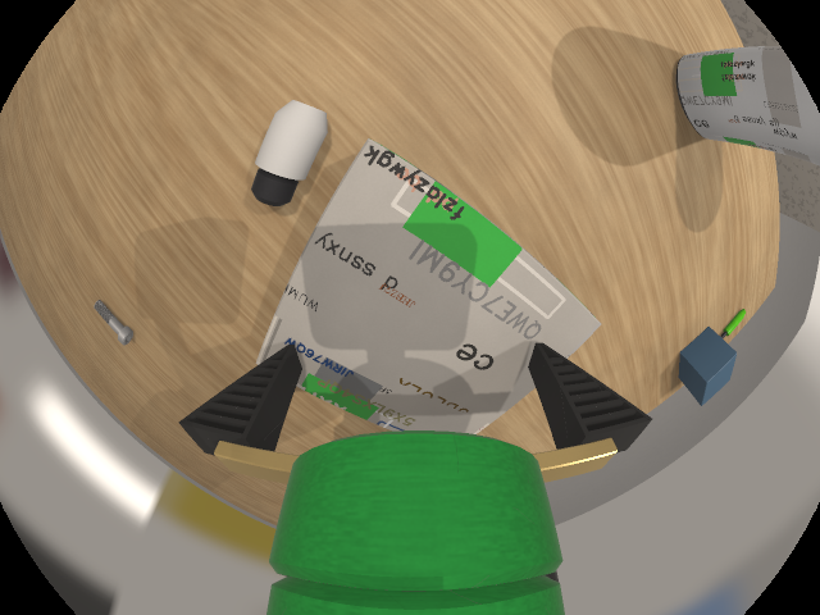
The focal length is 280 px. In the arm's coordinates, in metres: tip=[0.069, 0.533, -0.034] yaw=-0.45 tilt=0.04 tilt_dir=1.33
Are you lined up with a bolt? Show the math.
Bolt: at (115, 323)
Going straight down, the gripper lands at: (415, 352)
Offset right in the image ≈ -0.247 m
Offset up in the image ≈ -0.005 m (as if seen from straight overhead; perspective puts the point's pixel above the landing spot)
Image right, in the arm's axes = (cos(yaw), sin(yaw)) = (cos(-0.45), sin(-0.45)) = (0.900, -0.435)
Image up, in the arm's axes = (-sin(yaw), cos(yaw)) = (0.435, 0.900)
Move = offset right × image right + offset up × image up = -0.247 × (0.900, -0.435) + (-0.005) × (0.435, 0.900) = (-0.224, 0.103) m
Target = tip + move = (0.069, 0.533) + (-0.224, 0.103) = (-0.155, 0.636) m
Length of the move = √((-0.224)² + 0.103²) = 0.247 m
Lined up (within 0.02 m)? 0.247 ≥ 0.02, so no
